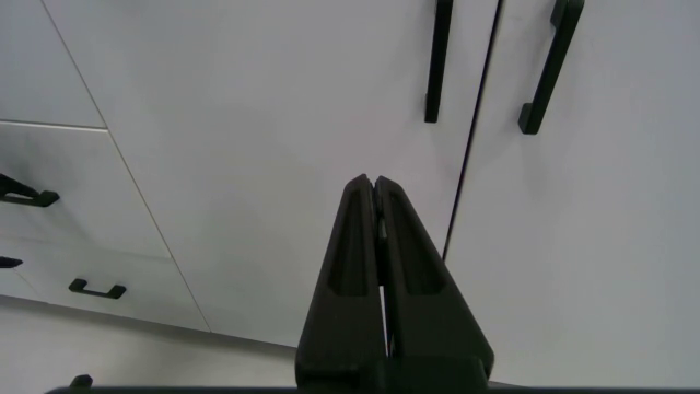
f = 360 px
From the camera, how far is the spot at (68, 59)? 34.5 centimetres
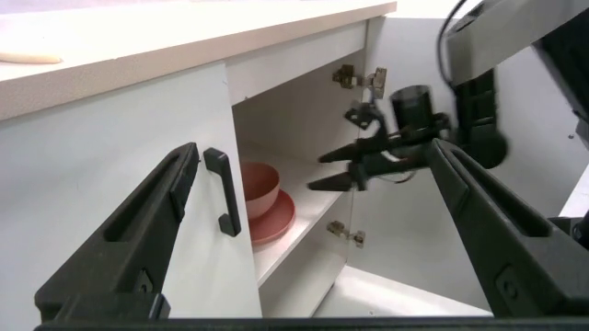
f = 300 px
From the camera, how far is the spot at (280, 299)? 73.5 centimetres
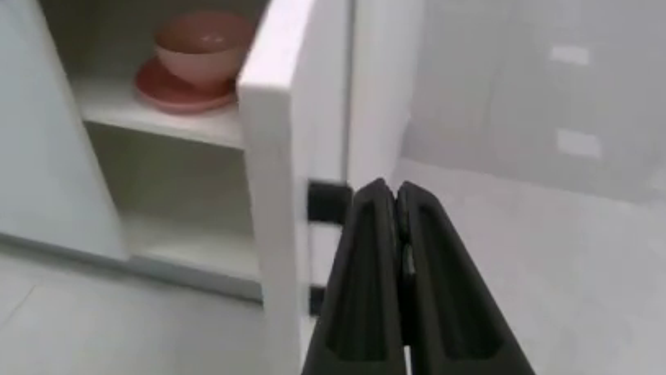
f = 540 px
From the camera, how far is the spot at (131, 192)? 104.1 centimetres
